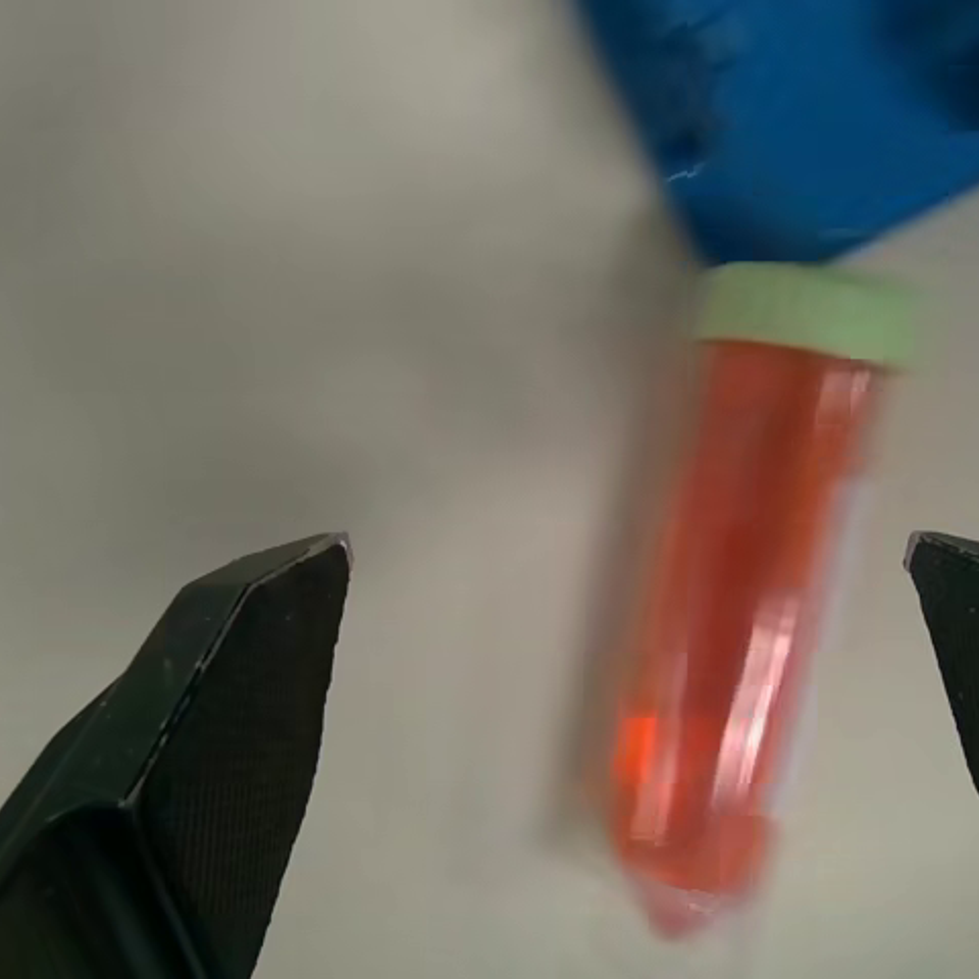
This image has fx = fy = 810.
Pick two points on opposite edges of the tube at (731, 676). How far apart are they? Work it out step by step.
Real size ≈ 12.2 cm
Endpoints: (678, 932), (817, 265)
Size in the image = √((817 - 678)² + (932 - 265)²) = 681 px
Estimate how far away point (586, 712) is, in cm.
15.3
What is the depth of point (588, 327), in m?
0.144
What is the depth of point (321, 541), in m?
0.093
